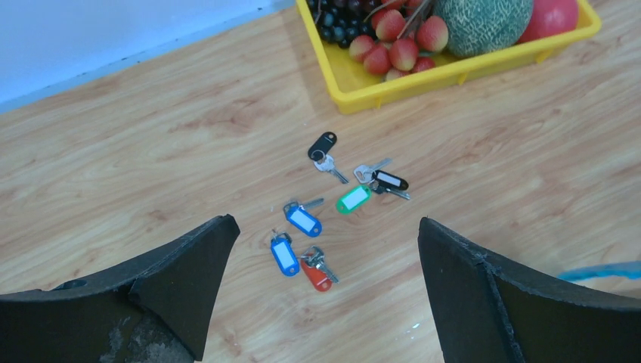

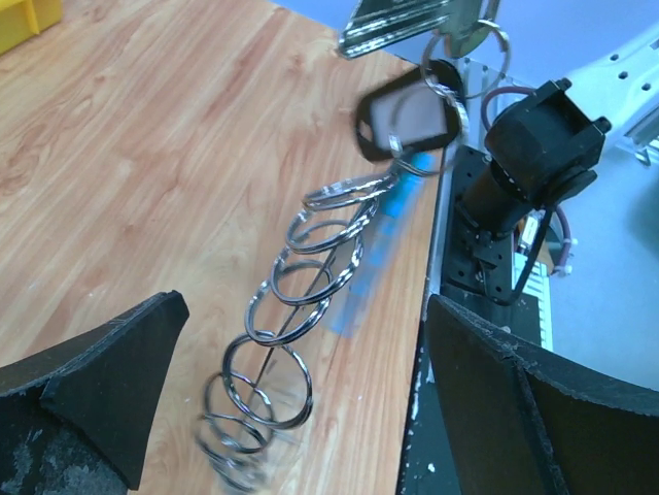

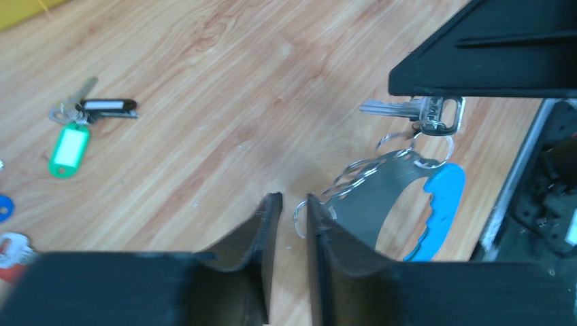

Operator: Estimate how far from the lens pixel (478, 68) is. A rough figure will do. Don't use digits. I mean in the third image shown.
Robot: thirteen centimetres
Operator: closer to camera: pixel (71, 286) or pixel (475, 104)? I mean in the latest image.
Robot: pixel (71, 286)
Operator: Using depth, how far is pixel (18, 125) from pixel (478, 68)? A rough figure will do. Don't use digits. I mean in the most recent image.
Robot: thirty-four centimetres
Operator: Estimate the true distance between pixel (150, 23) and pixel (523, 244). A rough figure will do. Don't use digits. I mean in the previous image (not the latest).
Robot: forty-nine centimetres
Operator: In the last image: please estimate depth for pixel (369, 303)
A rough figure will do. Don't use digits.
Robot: four centimetres
